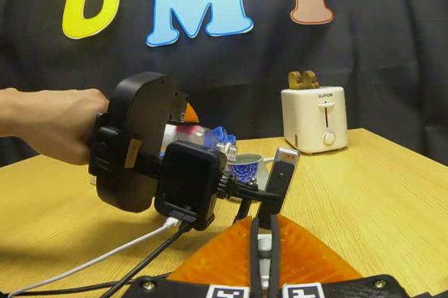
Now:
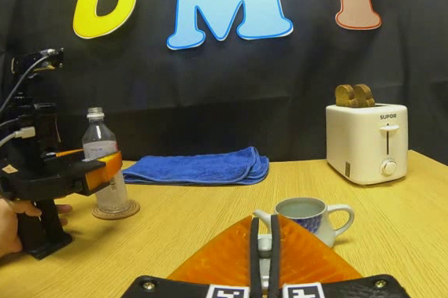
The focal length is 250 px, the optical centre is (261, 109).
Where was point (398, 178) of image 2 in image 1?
[339, 148]
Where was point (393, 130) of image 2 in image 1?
[330, 107]
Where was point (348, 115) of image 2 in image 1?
[294, 96]
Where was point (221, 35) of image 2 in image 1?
[192, 33]
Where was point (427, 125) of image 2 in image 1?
[375, 106]
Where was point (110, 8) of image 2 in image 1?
[96, 11]
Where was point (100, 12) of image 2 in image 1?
[87, 14]
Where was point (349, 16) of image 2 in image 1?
[303, 13]
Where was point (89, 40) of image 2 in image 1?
[77, 40]
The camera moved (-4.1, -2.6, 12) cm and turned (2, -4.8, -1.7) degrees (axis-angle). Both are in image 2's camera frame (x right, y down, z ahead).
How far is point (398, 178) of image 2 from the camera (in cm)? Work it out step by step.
In image 1: (339, 148)
Lens distortion: too large to triangulate
Depth by eye ≈ 44.7 cm
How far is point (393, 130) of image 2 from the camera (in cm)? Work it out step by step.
In image 1: (330, 107)
Lens distortion: too large to triangulate
Depth by eye ≈ 42.1 cm
